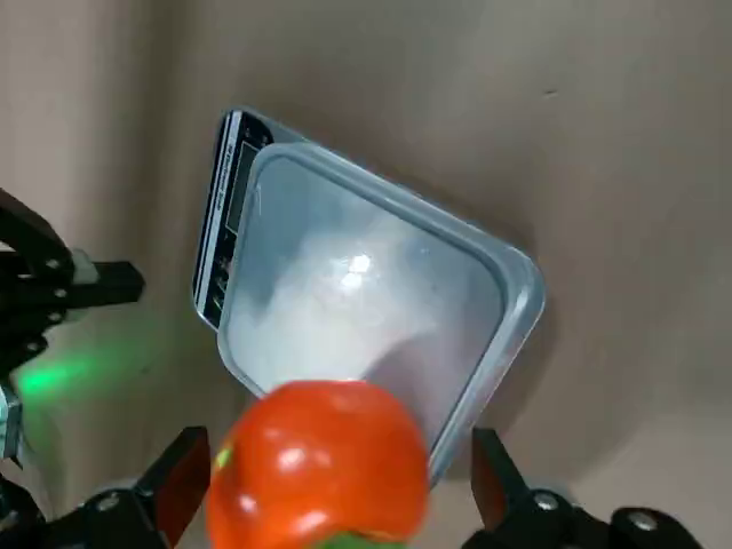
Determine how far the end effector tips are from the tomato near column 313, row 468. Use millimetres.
16
